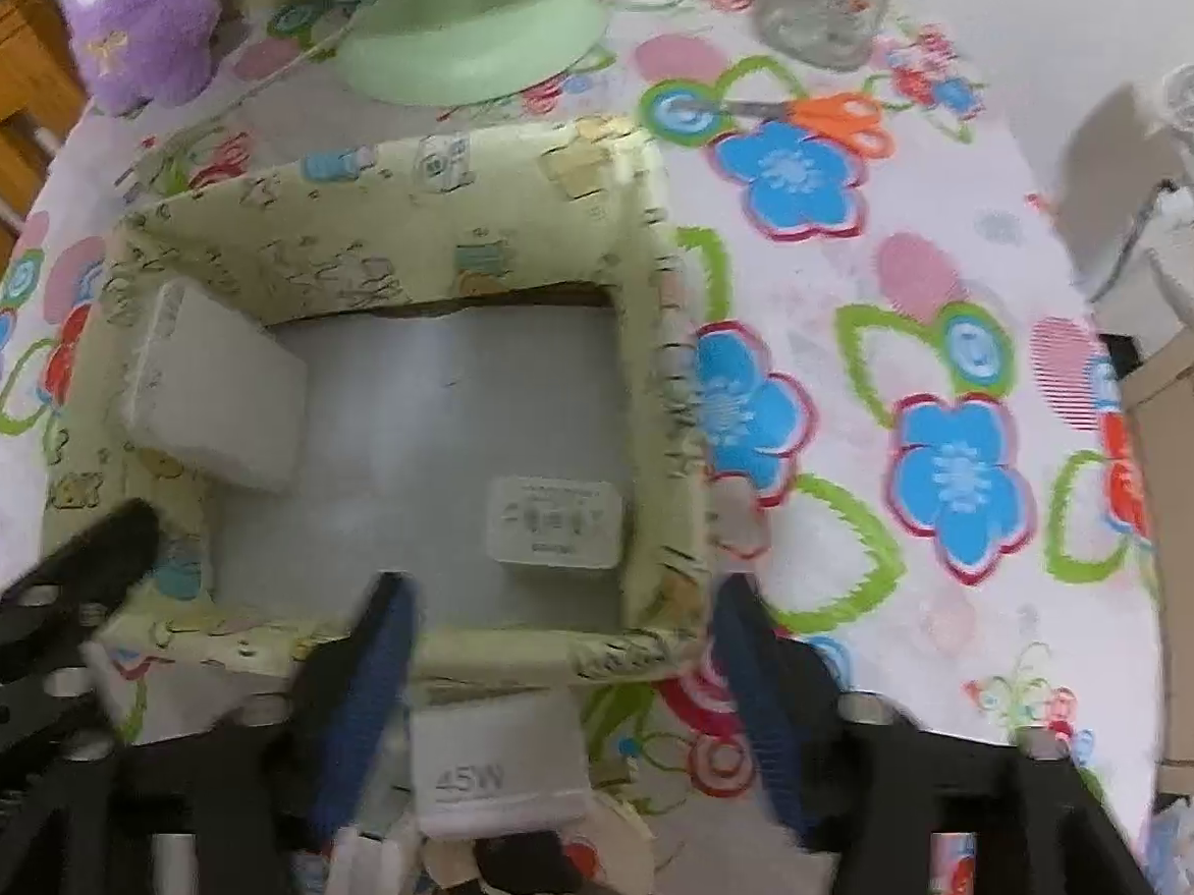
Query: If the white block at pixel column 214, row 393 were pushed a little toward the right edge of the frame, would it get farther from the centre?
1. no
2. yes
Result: 1
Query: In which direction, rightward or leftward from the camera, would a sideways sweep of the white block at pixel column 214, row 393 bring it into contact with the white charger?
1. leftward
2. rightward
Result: 2
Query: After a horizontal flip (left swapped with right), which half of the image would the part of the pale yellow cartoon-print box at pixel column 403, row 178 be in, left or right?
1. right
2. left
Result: 1
